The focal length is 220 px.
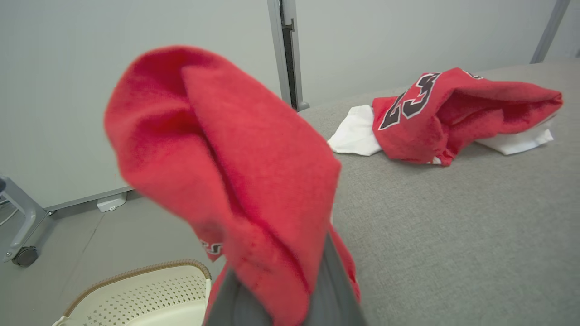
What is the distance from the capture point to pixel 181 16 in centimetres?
55.5

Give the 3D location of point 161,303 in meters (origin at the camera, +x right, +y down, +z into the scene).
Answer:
(-0.291, 0.328, 0.499)

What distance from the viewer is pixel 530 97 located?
229mm

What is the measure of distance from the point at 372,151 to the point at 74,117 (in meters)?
0.81

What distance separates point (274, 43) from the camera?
2.126ft

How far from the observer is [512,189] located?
0.755 feet

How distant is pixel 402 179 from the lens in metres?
0.27

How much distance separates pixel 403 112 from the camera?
0.27 meters

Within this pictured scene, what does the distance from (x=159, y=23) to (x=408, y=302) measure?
0.74m

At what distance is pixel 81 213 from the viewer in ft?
2.73

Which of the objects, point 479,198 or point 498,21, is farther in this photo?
point 498,21

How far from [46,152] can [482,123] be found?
1063 mm

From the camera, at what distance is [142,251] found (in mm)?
667

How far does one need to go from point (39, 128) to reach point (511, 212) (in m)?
1.05

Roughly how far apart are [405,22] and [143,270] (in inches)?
38.53

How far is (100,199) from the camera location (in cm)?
82.3

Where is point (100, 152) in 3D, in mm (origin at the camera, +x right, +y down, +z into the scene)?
(-609, -31, 702)

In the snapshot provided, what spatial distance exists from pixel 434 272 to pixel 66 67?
869 millimetres

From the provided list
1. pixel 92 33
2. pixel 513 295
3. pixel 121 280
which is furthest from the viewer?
pixel 92 33

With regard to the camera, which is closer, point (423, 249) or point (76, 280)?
point (423, 249)

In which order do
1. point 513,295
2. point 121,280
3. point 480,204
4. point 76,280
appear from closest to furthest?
point 513,295
point 480,204
point 121,280
point 76,280

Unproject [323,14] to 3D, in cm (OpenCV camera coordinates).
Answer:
(10.2, -42.6, 62.9)
